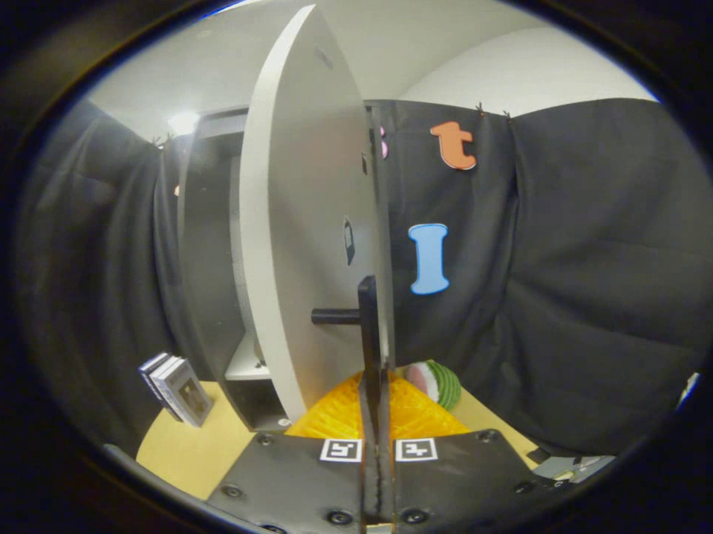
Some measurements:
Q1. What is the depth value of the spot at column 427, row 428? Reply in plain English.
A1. Looking through the camera, the spot at column 427, row 428 is about 2.8 inches away.

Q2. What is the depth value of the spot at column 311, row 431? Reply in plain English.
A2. Looking through the camera, the spot at column 311, row 431 is about 2.9 inches away.

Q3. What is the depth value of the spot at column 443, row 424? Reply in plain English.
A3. Looking through the camera, the spot at column 443, row 424 is about 2.9 inches away.

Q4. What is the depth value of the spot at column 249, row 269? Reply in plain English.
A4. Looking through the camera, the spot at column 249, row 269 is about 3.7 inches away.

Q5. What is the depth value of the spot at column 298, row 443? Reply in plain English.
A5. Looking through the camera, the spot at column 298, row 443 is about 2.3 inches away.

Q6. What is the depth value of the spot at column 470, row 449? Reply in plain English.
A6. Looking through the camera, the spot at column 470, row 449 is about 1.9 inches away.

